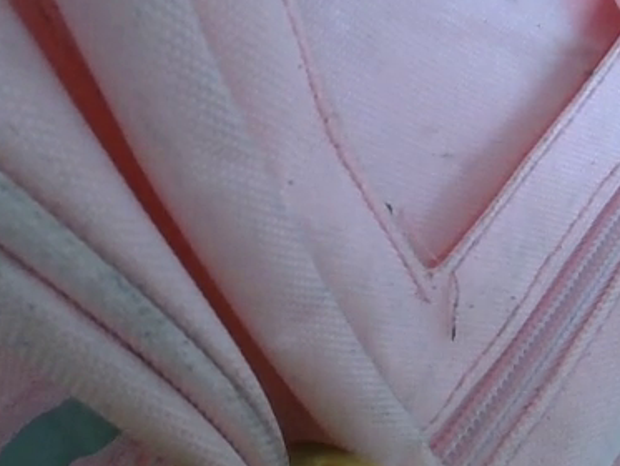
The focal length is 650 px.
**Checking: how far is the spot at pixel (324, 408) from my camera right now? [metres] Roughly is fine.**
0.09 metres

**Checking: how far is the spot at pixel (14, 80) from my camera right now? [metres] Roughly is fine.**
0.06 metres

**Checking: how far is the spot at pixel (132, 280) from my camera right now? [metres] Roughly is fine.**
0.07 metres

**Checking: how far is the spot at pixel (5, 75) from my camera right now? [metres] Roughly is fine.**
0.06 metres

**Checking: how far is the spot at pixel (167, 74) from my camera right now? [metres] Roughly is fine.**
0.07 metres

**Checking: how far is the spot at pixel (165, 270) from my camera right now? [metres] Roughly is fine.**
0.07 metres

